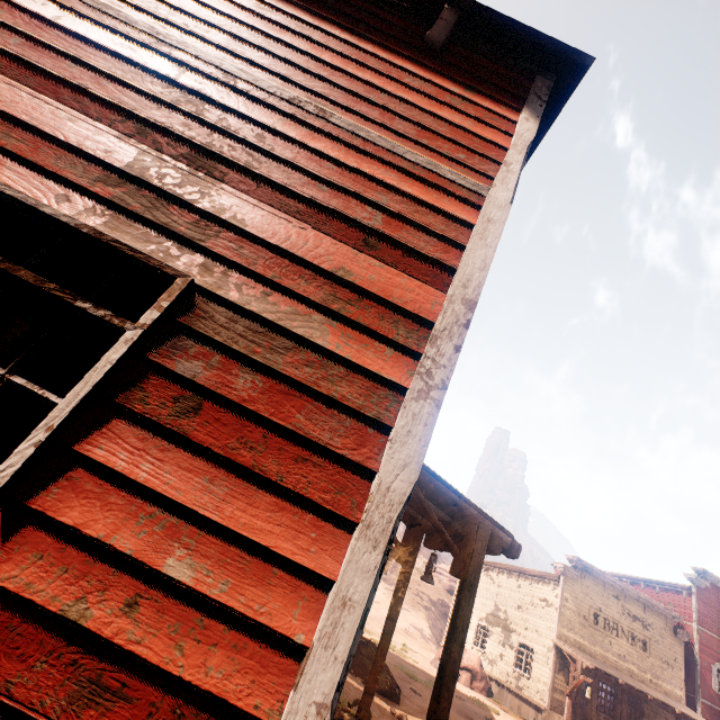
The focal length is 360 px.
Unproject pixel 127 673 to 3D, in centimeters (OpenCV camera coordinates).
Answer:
(-73, 98, 113)

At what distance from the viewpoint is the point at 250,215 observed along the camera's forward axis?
201 cm

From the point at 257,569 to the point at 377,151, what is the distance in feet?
8.37

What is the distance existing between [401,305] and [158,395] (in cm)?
124

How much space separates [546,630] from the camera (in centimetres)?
2111

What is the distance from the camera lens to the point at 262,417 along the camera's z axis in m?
1.55

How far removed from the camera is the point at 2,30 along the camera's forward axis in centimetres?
228

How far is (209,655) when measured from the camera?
1181 mm

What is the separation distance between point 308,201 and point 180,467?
1.62 metres

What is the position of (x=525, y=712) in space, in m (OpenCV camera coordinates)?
(9.13, 19.39, 19.80)

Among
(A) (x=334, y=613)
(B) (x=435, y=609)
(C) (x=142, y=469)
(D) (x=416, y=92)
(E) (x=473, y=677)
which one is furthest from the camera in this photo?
(B) (x=435, y=609)

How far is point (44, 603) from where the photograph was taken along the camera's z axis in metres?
1.15

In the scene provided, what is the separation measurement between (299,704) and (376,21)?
475 centimetres

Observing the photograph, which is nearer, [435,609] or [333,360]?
[333,360]

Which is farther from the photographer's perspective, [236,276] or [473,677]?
[473,677]

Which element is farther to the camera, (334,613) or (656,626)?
(656,626)

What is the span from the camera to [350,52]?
2.98m

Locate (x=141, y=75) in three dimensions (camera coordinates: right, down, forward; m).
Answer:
(-1.43, -1.86, 2.35)

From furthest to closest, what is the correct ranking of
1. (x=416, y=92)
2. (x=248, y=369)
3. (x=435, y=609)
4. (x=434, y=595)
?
(x=434, y=595)
(x=435, y=609)
(x=416, y=92)
(x=248, y=369)

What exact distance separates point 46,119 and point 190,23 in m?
1.47

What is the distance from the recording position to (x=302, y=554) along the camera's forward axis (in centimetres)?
135

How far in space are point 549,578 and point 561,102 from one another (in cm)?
2664

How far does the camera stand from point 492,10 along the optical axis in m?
3.32
